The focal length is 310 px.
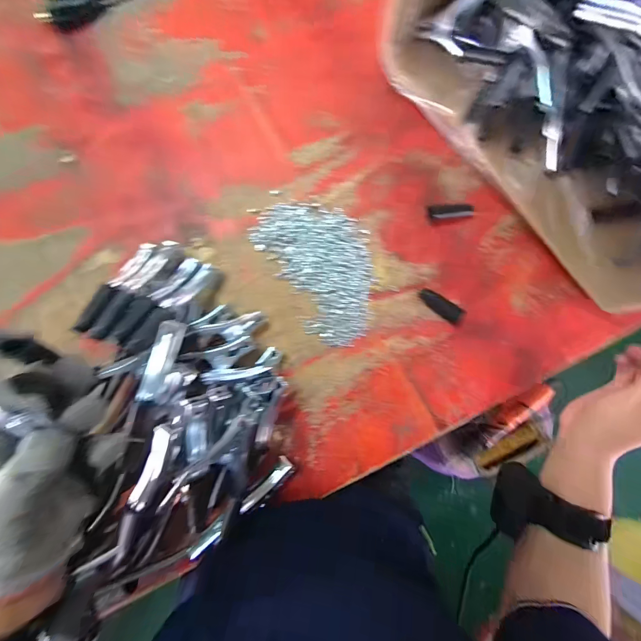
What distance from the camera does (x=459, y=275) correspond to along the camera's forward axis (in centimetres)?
42.6

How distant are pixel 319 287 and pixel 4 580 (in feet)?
1.221

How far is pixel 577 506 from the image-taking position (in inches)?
11.85

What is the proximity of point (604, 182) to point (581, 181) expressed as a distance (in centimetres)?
2.7

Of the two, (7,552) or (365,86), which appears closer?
(7,552)

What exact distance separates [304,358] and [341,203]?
222mm

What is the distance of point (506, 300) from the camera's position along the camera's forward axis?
42.0cm

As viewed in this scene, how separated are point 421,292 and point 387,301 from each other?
49 millimetres

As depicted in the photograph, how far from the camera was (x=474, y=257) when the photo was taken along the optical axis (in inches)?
16.86

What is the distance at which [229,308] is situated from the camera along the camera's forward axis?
42.1 cm

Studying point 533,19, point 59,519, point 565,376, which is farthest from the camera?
point 565,376

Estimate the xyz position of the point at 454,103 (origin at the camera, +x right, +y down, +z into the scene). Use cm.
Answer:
(18.4, -29.7, 42.0)

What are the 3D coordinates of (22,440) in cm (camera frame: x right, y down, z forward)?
(-19.5, 7.9, 20.1)

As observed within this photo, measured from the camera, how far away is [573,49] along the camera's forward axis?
0.360 m

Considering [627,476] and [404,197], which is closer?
[404,197]

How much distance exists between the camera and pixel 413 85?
42.8cm

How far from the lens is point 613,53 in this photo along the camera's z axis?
34.9 centimetres

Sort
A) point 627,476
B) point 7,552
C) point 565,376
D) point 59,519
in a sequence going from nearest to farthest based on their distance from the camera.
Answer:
point 7,552
point 59,519
point 565,376
point 627,476

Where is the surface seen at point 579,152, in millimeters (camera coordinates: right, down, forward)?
(341, -221, 404)

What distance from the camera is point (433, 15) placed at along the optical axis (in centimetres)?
39.9

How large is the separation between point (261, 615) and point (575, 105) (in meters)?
0.747

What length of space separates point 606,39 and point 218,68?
18.91 inches

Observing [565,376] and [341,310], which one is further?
[565,376]
